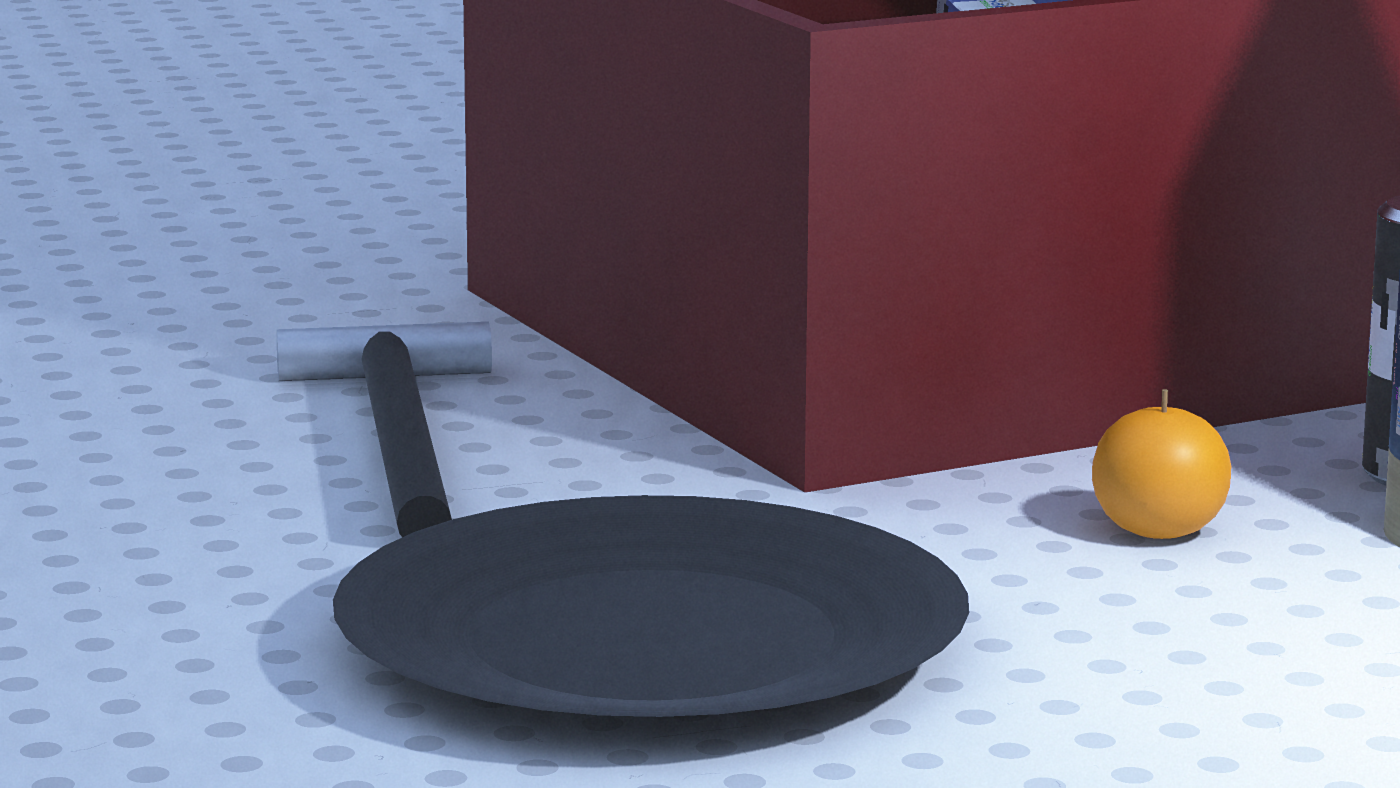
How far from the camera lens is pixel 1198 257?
5.804 ft

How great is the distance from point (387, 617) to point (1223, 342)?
19.69 inches

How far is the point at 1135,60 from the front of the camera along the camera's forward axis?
5.647 feet

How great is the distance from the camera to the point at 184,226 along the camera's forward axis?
2.178 metres

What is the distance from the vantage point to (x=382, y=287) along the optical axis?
6.715 feet

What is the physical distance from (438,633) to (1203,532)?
372 mm

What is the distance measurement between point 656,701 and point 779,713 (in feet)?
0.162

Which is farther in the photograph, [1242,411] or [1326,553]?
[1242,411]

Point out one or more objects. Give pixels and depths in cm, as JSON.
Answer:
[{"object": "hammer", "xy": [394, 394], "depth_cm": 176.2}]

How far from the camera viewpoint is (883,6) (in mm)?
2100

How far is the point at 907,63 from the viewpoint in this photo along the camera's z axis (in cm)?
166.4

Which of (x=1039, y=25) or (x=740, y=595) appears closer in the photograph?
(x=740, y=595)

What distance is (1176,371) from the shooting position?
5.844 feet

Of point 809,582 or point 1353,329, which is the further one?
point 1353,329

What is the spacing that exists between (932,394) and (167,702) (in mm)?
441

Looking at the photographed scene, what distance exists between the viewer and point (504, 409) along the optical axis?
1.825m

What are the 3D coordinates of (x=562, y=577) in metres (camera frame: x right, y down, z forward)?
(-0.060, 0.080, 1.575)

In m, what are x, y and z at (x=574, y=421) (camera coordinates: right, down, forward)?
(-0.063, 0.014, 1.806)
